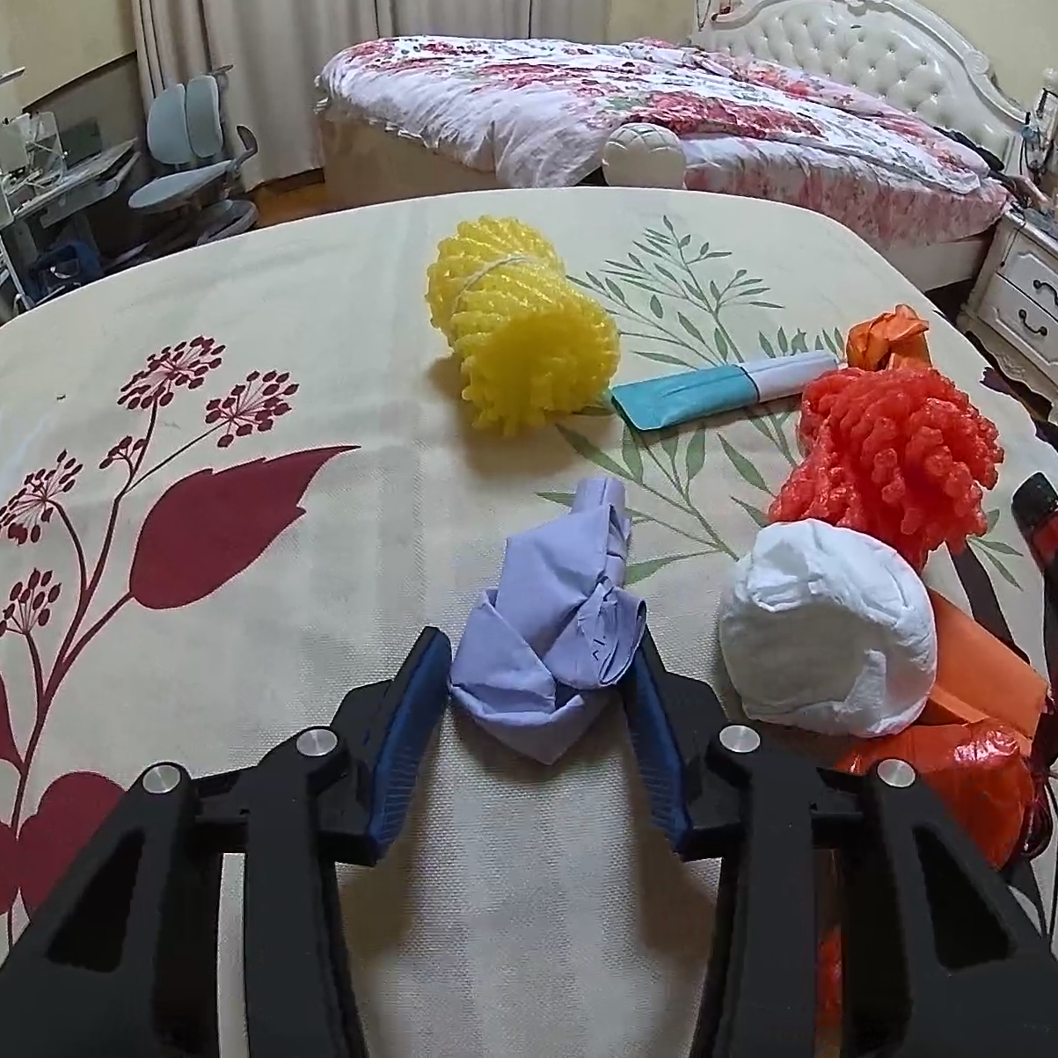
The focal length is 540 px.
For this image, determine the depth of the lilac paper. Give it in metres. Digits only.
0.108
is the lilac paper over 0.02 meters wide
Yes.
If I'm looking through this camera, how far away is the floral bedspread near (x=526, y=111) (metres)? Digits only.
0.538
